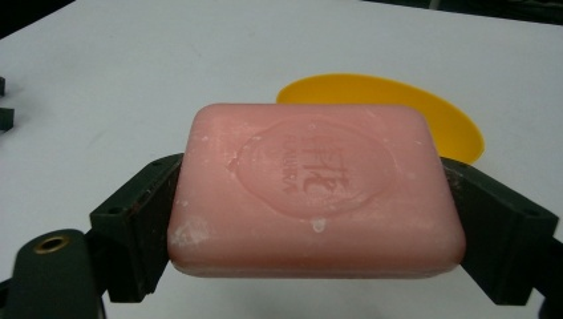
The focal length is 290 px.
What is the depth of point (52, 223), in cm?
22.6
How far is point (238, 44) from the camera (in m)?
0.352
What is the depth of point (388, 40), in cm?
32.3
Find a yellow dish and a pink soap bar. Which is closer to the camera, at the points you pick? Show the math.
Yellow dish: pixel (339, 88), depth ≈ 21.0 cm
Pink soap bar: pixel (314, 198), depth ≈ 7.3 cm
Comparison: 7.3 < 21.0
Answer: pink soap bar
